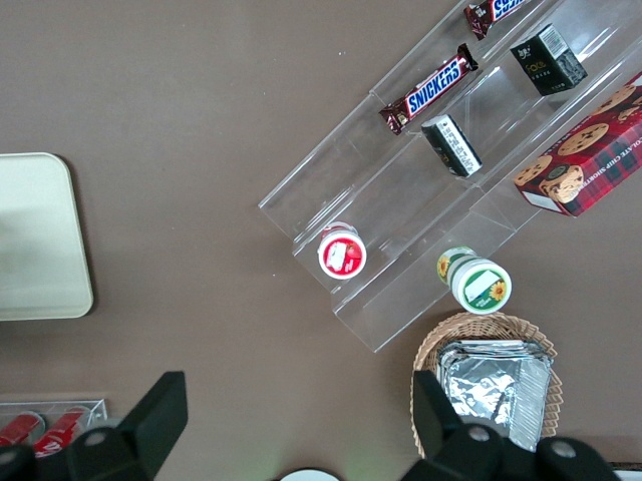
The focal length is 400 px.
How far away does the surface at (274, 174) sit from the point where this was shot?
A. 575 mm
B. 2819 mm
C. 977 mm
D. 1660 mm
A.
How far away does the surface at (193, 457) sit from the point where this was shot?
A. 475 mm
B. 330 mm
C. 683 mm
C.
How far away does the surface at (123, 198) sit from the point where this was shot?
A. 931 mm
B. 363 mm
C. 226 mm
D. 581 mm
D.
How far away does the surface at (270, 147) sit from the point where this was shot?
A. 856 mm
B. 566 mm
B.
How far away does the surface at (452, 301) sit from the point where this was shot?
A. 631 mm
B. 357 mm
A.
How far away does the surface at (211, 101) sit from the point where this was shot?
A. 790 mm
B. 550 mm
B.
